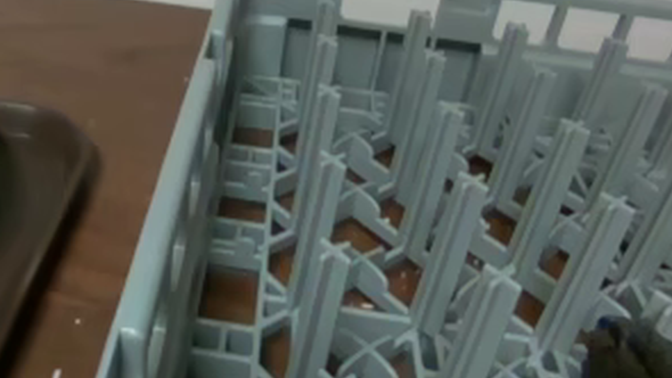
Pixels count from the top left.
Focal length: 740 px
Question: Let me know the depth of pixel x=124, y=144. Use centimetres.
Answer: Depth: 42.4 cm.

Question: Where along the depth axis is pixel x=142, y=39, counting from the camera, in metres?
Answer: Roughly 0.538 m from the viewpoint.

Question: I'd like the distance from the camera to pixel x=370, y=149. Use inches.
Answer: Roughly 17.2 in from the viewpoint.

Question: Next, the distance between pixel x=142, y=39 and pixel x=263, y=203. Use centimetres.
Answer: Roughly 22.1 cm in a straight line.

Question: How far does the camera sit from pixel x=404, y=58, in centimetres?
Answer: 44.3 cm, roughly.

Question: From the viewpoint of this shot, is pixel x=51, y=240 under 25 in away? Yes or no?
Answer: yes

